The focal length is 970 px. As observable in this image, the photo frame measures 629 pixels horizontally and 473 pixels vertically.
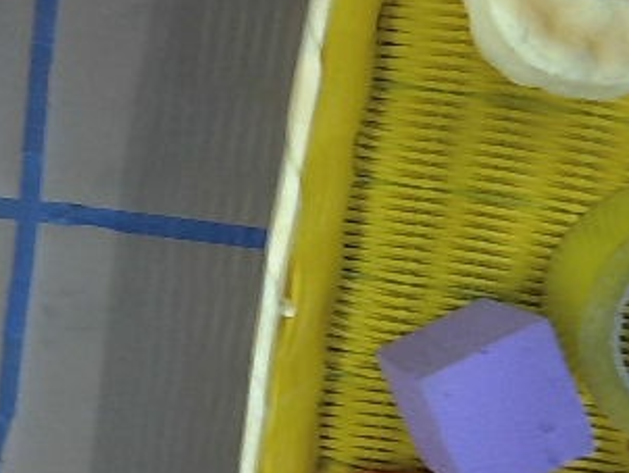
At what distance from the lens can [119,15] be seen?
0.420 metres

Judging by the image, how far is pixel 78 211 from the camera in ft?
1.431

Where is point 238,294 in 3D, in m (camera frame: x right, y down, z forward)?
(-0.036, 0.027, 0.453)

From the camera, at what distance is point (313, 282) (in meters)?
0.412

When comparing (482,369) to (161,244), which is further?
(161,244)

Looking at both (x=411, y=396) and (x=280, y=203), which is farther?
(x=411, y=396)

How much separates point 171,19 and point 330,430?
202 mm

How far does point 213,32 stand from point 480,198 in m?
0.142

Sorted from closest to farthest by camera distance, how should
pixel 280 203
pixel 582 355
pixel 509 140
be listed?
pixel 280 203 → pixel 582 355 → pixel 509 140

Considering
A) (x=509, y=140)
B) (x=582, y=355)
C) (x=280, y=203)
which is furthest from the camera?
(x=509, y=140)

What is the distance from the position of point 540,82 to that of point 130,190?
184 millimetres

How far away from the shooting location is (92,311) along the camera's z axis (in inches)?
17.60

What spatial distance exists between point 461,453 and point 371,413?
7.1cm

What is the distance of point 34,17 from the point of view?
0.416 metres

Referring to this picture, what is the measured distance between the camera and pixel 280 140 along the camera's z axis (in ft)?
1.443

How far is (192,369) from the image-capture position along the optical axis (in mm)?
458

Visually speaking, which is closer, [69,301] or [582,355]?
[582,355]

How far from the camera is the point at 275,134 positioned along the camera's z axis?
1.440 feet

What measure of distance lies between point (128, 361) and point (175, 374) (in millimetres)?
24

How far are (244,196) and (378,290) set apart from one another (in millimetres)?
75

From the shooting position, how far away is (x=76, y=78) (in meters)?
0.423

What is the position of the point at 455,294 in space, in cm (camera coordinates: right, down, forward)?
(6.4, 2.7, 45.5)

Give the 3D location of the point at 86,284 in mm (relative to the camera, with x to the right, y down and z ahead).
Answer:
(-106, 22, 444)
